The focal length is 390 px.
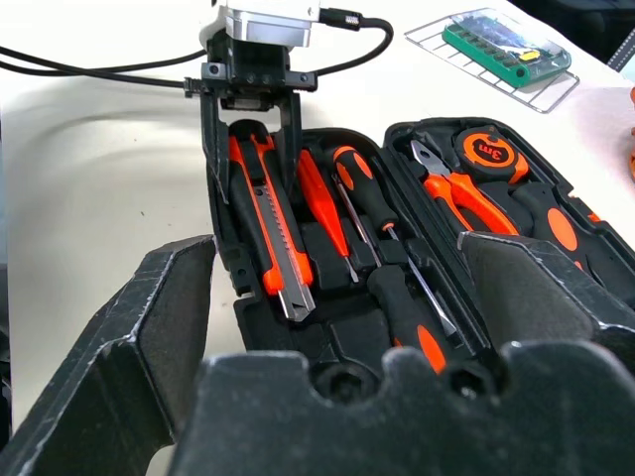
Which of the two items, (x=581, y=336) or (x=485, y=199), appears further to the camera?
(x=485, y=199)

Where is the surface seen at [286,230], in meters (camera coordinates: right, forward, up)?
(-0.018, 0.240, 0.003)

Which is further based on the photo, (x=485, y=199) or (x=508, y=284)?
(x=485, y=199)

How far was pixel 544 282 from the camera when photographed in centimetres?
6.7

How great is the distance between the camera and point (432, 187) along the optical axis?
0.295 meters

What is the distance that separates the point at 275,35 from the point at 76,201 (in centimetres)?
17.7

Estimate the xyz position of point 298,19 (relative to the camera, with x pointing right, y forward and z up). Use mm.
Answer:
(-9, 201, 112)

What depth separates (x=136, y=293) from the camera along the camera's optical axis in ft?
0.214

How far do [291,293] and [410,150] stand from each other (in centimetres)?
18.0

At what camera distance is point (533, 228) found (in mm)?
282

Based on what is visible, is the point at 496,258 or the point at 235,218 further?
the point at 235,218

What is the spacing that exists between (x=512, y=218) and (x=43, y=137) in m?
0.361

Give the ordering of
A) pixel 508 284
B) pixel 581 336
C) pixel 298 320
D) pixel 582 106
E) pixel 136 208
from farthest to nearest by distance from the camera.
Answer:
pixel 582 106, pixel 136 208, pixel 298 320, pixel 508 284, pixel 581 336

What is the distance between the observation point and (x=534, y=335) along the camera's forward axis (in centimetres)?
7.1

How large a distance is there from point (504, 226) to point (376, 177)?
9.9 cm

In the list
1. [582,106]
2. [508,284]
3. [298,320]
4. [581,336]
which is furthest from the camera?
[582,106]

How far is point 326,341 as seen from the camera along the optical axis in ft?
0.710

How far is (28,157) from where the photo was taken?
28.6cm

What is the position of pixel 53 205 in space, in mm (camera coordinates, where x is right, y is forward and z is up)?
(-178, 262, 21)

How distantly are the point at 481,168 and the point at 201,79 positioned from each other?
221mm

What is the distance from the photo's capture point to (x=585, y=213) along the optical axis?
29.6cm

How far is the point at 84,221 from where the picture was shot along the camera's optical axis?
257 millimetres

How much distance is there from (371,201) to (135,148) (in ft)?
0.621
